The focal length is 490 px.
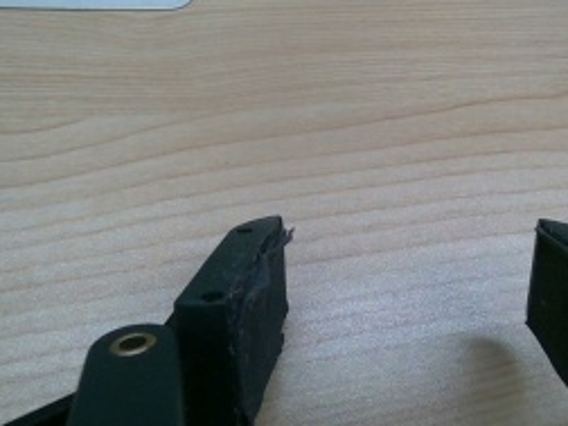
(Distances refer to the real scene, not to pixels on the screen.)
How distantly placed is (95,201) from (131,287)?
0.027m

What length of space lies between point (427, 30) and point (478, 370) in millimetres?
129

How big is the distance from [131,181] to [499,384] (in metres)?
0.101

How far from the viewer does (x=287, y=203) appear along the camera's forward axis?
0.128 meters

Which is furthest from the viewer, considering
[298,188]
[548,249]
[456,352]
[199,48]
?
[199,48]

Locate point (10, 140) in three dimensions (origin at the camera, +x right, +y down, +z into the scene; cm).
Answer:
(-7.0, -1.8, 13.9)

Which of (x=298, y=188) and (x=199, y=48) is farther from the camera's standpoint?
(x=199, y=48)

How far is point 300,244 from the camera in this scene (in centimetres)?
12.0

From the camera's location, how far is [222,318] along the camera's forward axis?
0.219 feet

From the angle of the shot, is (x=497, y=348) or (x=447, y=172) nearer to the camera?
(x=497, y=348)

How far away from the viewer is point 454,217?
126 mm

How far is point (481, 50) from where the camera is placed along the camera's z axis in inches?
6.80

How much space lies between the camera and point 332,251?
0.119 metres

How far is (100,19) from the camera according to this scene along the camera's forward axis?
0.568ft

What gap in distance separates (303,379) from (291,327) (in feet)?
0.039

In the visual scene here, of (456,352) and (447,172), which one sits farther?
(447,172)

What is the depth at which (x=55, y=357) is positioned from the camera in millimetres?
104

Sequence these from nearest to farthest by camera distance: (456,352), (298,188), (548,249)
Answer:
(548,249) < (456,352) < (298,188)

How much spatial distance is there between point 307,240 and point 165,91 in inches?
2.61

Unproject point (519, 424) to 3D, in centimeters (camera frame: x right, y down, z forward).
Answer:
(4.9, 4.4, 9.4)

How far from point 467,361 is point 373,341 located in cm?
2.1

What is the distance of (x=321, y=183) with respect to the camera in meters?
0.132

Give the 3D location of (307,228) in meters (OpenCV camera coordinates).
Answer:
(0.006, 0.004, 0.123)
